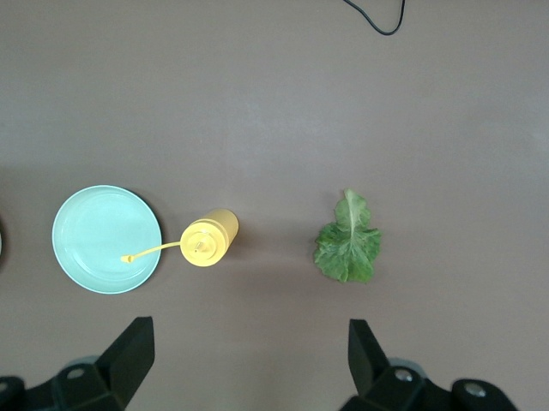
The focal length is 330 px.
How much is the width of the mint-green plate @ (x=104, y=223), in millimetres? Answer: 196
The green lettuce leaf @ (x=347, y=246) less wide than 200 millimeters? Answer: yes
How far from the camera would you say the mint-green plate @ (x=104, y=223) is, in millimetres? Answer: 606
